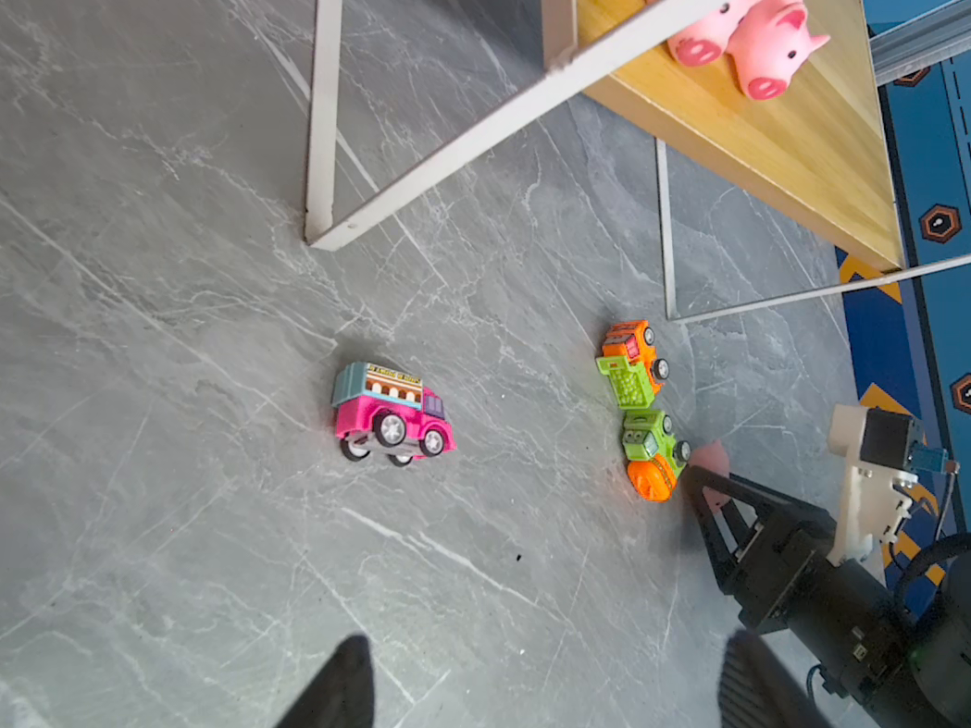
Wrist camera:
Q: Compute the distance along the gripper's forward axis from the finger tips to the pink car at <387, 410>.
[A] 0.302 metres
[B] 0.153 metres
[C] 0.597 metres
A: B
Q: Compute the distance along the gripper's forward axis from the finger tips to the pink pig at <770, 43>.
[A] 0.309 metres
[B] 0.175 metres
A: B
Q: how far left-right is the pink pig at <770, 43> relative to the hand
[A] left by 0.080 metres
[B] right by 0.080 metres
A: B
Q: how far left-right is the pink car at <387, 410> relative to the hand
[A] left by 0.066 metres
[B] right by 0.066 metres
A: A
